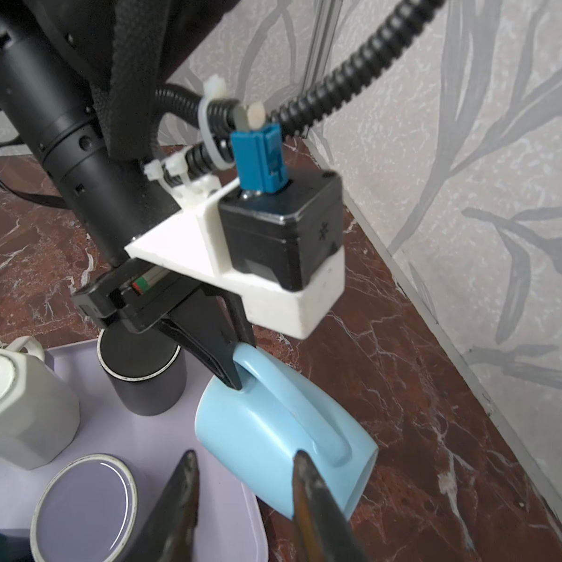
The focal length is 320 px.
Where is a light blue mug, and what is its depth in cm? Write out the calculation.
Pixel: (254, 424)
Opposite edges: (250, 488), (323, 391)
Size in pixels = √((323 − 250)² + (488 − 391)²) = 121 px
True size ≈ 7.4 cm
Depth = focal length × true size / size in pixels = 320 × 7.4 / 121 = 19.6 cm
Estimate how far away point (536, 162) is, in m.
0.352
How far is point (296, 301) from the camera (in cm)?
9.8
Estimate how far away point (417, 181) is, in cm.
50.5
